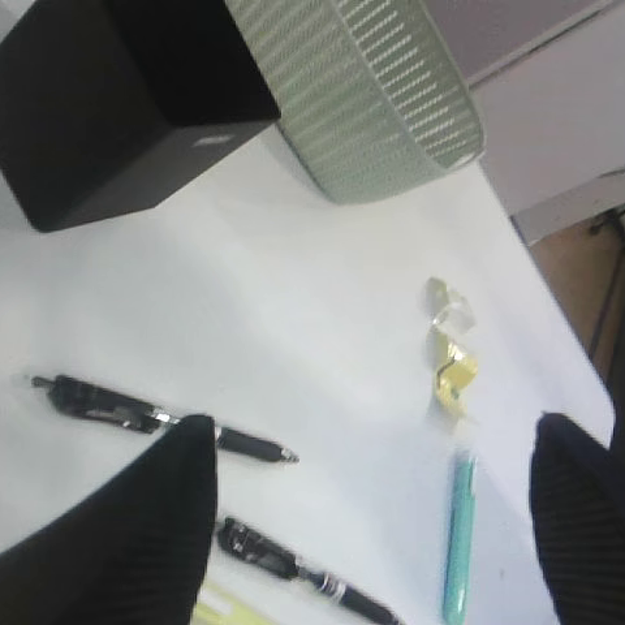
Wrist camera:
- distance, fingertips to the black pen at (81,400): 19 cm
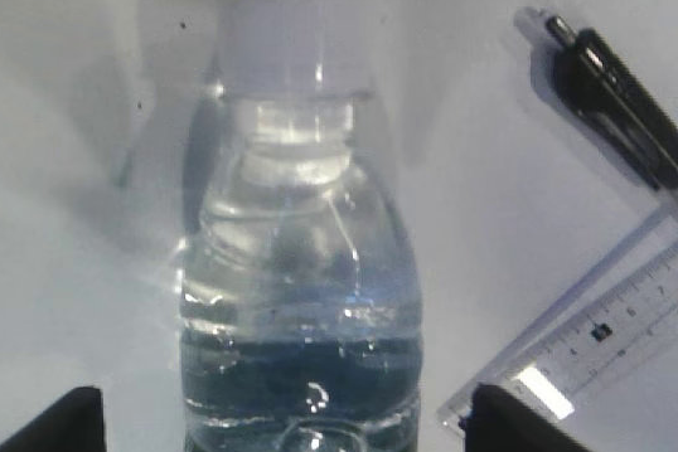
- distance, fingertips to the ruler at (615,320): 12 cm
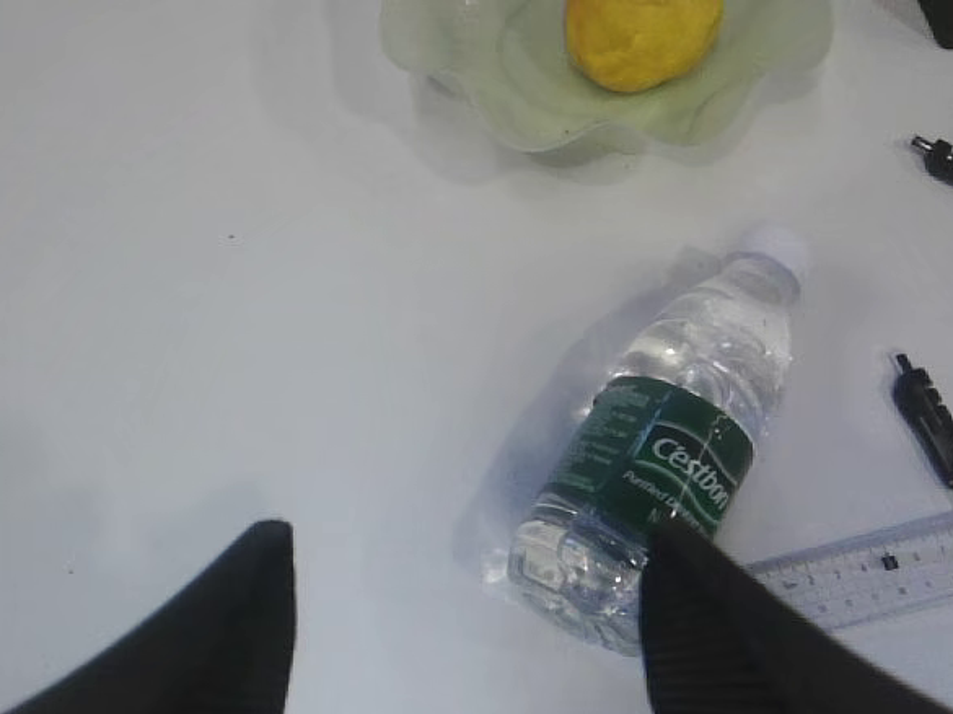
- distance, fingertips to the black pen at (917,400): 28 cm
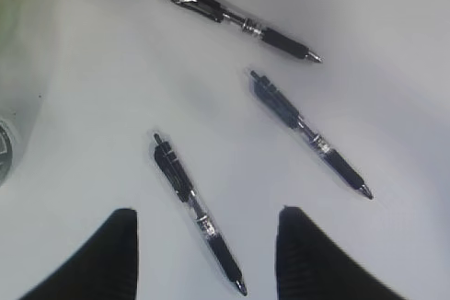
- distance, fingertips to the black pen at (266,90): 26 cm
